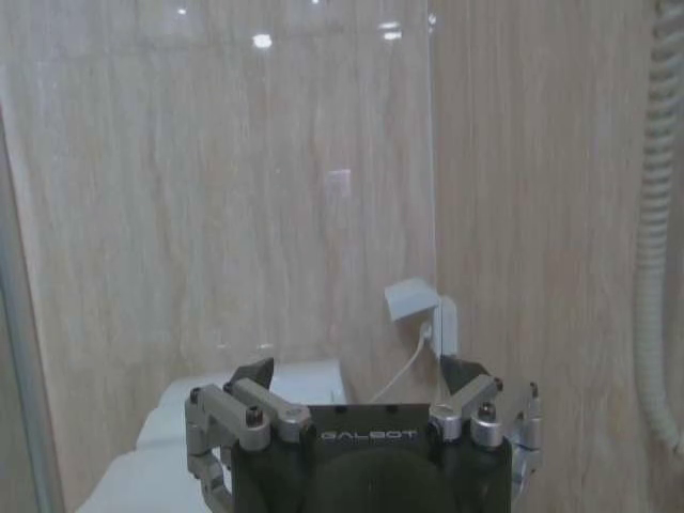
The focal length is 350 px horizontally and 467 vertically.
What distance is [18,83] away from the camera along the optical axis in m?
0.874

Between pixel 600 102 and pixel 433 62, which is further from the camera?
pixel 433 62

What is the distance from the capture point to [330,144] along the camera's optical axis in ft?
2.931

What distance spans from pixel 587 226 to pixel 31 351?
1222mm

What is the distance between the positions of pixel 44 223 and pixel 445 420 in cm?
111.4

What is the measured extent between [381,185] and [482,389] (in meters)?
0.777

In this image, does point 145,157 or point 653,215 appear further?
point 145,157

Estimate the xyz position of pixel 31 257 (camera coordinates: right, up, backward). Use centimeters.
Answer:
(-81.0, -0.1, -89.9)

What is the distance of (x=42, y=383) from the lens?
0.922 metres

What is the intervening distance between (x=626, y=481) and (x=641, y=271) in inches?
6.84

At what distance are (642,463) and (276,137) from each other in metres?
0.815

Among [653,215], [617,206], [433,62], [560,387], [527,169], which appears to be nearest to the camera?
[653,215]

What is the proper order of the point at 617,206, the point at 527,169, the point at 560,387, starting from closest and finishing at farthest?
the point at 617,206, the point at 560,387, the point at 527,169

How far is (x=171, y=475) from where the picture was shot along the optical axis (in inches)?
23.27

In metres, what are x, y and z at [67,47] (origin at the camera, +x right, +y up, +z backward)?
(-0.689, 0.392, -0.869)

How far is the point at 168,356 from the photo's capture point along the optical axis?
3.059 ft

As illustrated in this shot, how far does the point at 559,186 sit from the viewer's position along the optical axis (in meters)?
0.424

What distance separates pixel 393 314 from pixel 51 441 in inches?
38.12

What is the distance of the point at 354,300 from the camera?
938 mm

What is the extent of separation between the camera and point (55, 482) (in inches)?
37.48

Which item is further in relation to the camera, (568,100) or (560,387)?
(560,387)

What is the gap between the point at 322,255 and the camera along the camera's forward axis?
92.2cm

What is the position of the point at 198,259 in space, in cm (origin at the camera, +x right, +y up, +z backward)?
(-38.0, -0.4, -90.9)
